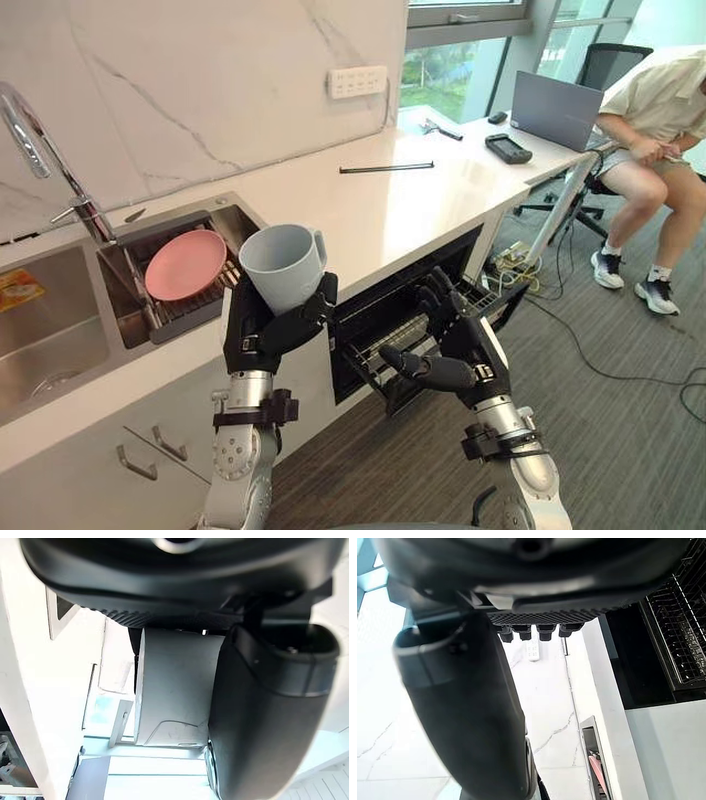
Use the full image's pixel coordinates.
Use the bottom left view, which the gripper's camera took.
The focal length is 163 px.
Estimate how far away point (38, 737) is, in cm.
28.4
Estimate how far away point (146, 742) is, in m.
0.084
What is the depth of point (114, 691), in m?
1.019
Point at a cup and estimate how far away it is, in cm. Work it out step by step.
Location: (174, 685)
Edges: (169, 746), (183, 631)
Size in pixels = √((183 - 169)² + (746 - 631)²) = 116 px
True size ≈ 6.1 cm
Depth = focal length · true size / size in pixels = 163 · 6.1 / 116 = 8.6 cm
